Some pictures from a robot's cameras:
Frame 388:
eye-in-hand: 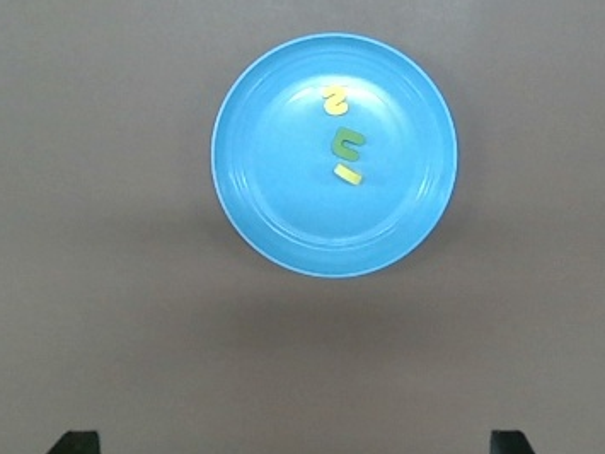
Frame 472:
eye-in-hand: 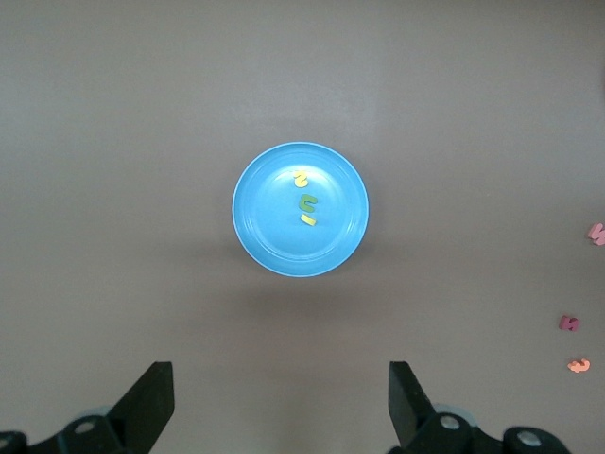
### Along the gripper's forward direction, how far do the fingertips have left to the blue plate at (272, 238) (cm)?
39.1 cm

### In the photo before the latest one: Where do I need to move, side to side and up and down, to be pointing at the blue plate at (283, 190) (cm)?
left 3.7 cm, up 3.2 cm

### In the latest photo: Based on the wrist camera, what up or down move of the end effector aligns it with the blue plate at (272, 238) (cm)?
up 1.8 cm

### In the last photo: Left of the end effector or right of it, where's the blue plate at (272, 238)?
left

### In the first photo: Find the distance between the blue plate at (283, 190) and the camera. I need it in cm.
55.0 cm

